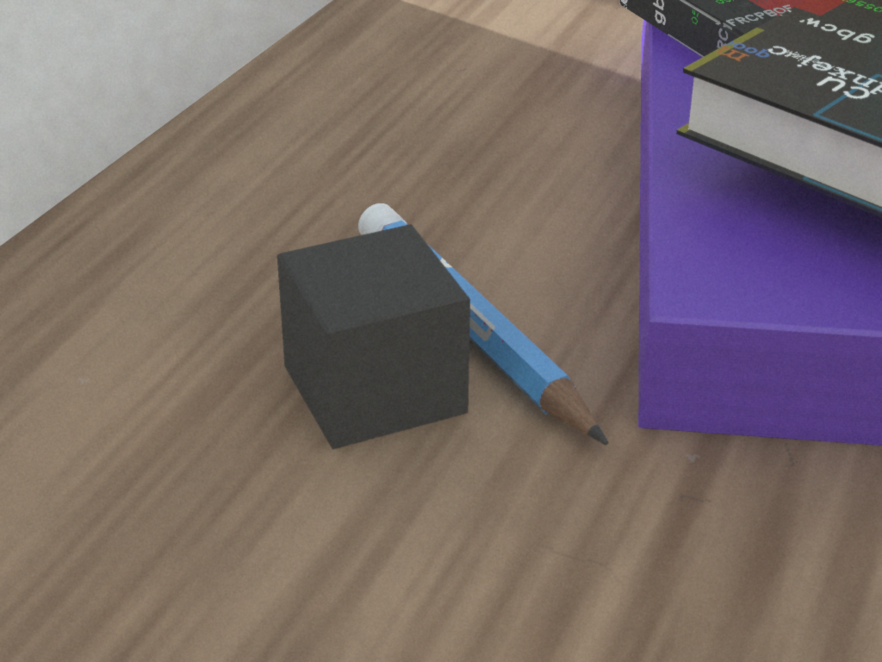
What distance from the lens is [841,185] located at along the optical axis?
0.969ft

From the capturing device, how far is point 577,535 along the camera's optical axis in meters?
0.274

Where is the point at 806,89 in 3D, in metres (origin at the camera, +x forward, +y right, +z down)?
(0.300, 0.071, -0.047)

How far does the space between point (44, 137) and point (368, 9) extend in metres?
0.134

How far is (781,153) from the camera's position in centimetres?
30.2

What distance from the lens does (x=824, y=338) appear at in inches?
11.04

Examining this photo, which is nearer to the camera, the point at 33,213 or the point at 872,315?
the point at 872,315

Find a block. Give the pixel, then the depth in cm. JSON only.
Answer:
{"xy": [375, 334], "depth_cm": 28.1}

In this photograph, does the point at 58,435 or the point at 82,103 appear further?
the point at 82,103

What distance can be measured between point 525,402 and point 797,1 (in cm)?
13.3

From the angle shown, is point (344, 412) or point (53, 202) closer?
point (344, 412)

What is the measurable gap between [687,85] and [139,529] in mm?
167

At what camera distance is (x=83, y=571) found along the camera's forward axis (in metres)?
0.266

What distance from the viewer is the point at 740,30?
356 millimetres

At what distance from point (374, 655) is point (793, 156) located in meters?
0.128

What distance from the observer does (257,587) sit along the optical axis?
0.864 feet

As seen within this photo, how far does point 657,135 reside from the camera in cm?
33.8

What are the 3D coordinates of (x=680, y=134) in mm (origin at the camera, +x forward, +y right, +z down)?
(315, 49, -40)
